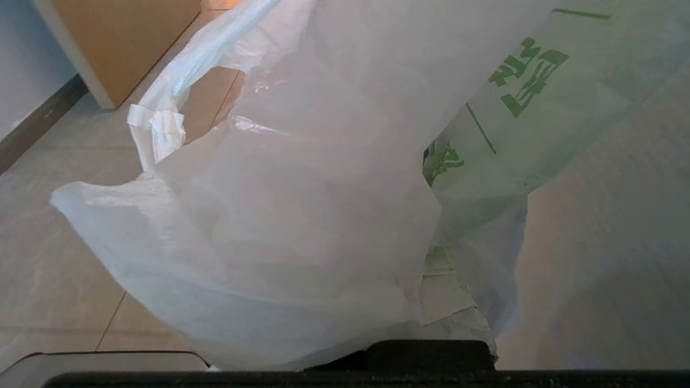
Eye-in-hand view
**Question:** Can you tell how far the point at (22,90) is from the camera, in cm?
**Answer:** 117.4cm

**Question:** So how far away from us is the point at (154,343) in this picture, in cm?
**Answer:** 71.7cm

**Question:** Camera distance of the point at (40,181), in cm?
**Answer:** 107.4cm

